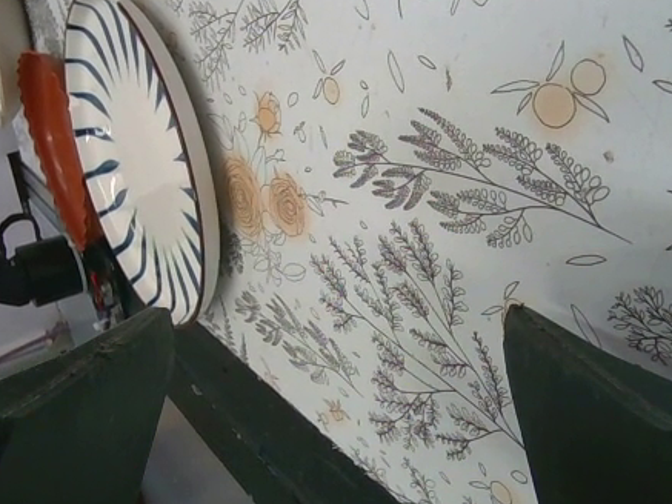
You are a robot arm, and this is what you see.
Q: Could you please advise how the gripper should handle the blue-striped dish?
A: Grip it gently by the rim and keep it steady, as it looks like glazed ceramic that could chip or slip.
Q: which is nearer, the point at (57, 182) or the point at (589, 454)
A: The point at (589, 454).
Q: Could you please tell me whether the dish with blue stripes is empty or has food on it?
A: Empty
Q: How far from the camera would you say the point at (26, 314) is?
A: 0.901 m.
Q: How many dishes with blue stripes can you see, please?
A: There is one dish with blue stripes.
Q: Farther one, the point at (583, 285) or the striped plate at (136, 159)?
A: The striped plate at (136, 159).
